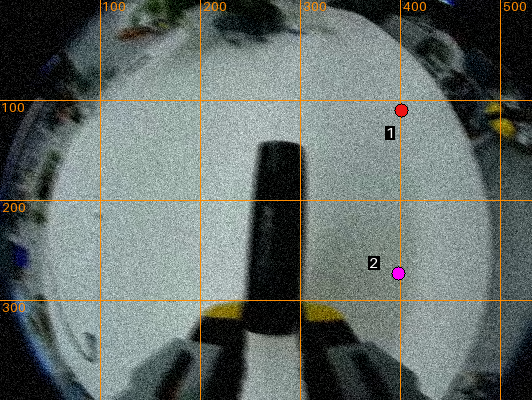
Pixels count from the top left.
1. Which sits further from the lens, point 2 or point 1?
point 1
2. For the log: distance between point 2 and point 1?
22.7 cm
